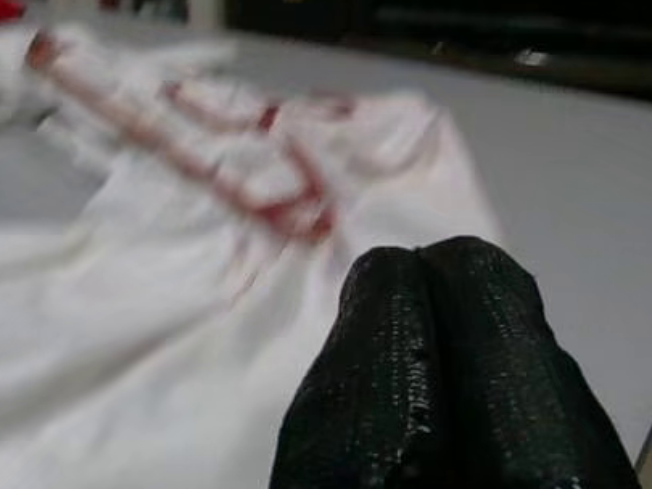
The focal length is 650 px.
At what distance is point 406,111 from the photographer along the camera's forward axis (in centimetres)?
46.0

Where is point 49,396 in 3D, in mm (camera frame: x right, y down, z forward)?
(-80, 44, 200)

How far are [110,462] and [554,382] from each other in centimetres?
15.1

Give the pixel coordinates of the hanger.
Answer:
(189,160)

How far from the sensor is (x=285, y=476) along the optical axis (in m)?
0.06

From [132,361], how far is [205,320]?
2.9cm

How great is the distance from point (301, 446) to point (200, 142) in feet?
1.10

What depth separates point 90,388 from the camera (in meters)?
0.20

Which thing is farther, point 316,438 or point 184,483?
point 184,483

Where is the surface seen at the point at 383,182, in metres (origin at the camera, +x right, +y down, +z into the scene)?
(0.034, -0.036, 0.381)

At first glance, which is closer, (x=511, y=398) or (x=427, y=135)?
(x=511, y=398)

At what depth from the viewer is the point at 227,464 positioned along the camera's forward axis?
0.607 feet

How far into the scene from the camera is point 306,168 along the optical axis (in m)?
0.36

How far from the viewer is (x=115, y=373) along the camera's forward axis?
210 millimetres

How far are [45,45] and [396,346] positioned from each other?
50.1 centimetres

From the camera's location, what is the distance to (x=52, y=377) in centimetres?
20.4

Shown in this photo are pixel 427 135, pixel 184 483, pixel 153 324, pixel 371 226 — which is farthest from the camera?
pixel 427 135

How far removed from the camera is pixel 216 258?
0.27 m
